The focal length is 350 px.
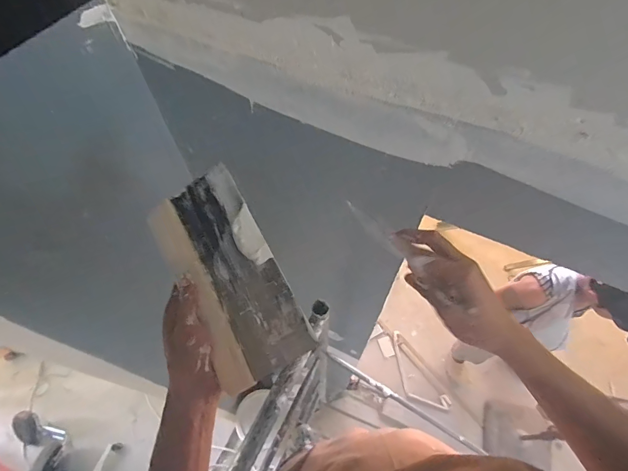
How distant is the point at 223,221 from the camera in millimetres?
426

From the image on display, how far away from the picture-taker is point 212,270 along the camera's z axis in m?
0.424

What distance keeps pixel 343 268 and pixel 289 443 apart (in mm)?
782

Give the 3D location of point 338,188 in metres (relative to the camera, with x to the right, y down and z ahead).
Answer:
(0.069, -0.132, 1.004)

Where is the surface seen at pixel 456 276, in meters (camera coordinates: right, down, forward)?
(0.162, 0.046, 0.401)

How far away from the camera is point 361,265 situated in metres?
1.057

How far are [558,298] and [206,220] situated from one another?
4.432ft

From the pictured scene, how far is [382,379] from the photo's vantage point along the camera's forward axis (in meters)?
2.340

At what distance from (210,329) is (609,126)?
47.7 centimetres

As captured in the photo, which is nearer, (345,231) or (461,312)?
(461,312)

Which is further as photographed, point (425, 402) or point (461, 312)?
point (425, 402)

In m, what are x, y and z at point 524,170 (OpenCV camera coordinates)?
(0.263, -0.082, 0.443)

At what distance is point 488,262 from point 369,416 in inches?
49.01

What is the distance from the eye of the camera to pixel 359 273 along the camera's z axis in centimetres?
106.3

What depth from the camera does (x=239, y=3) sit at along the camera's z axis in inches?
17.76

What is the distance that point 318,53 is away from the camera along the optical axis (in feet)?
1.482

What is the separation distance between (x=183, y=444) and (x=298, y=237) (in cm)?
72.1

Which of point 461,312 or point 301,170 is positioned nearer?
point 461,312

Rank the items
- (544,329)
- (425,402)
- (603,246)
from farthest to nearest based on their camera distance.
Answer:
1. (425,402)
2. (544,329)
3. (603,246)

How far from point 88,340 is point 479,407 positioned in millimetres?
2128

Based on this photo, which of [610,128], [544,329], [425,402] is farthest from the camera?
[425,402]

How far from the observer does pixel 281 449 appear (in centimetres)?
139.1

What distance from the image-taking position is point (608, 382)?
2185mm
